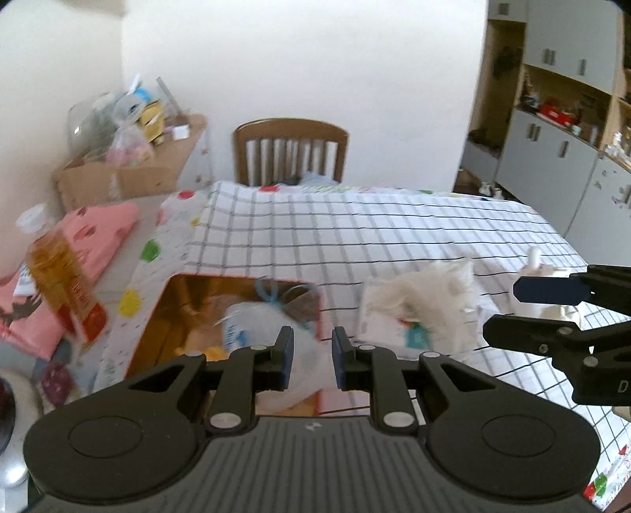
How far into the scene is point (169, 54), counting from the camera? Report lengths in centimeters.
86.7 centimeters.

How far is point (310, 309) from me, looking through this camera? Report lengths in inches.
12.8 inches.

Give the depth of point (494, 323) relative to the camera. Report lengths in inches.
5.4 inches.

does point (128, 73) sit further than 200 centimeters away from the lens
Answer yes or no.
No.

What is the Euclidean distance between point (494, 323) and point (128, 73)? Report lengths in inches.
55.2 inches.

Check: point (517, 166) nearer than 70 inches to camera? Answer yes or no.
No.

